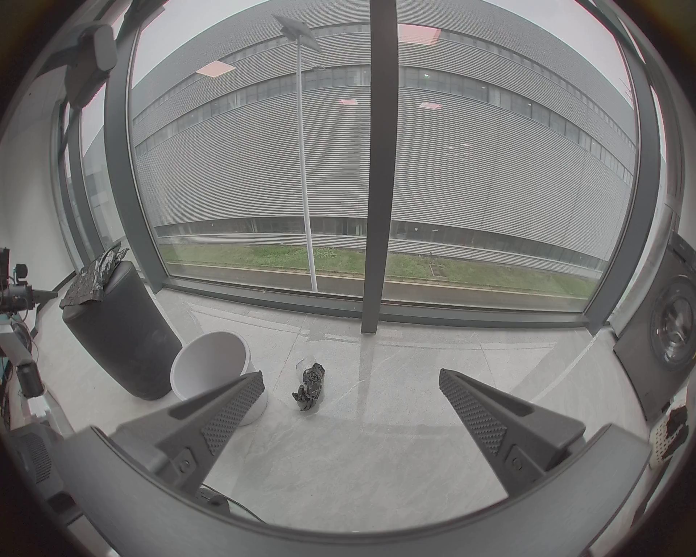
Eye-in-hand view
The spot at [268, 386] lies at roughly 22.5 inches from the camera.
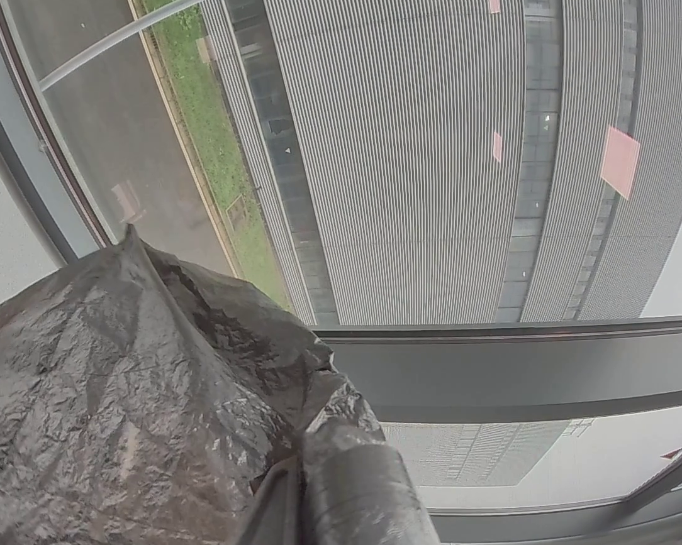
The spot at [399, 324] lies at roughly 24.8 inches from the camera.
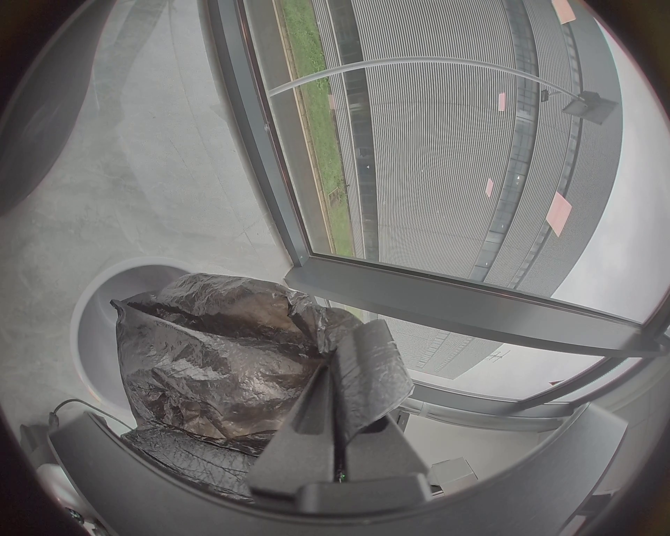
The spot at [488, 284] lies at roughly 20.0 inches from the camera.
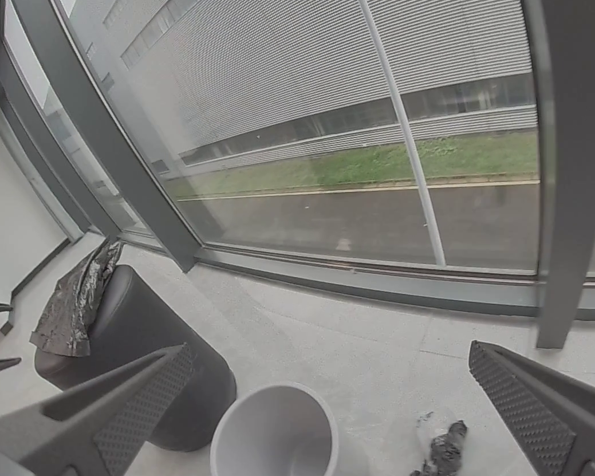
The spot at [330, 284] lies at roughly 36.1 inches from the camera.
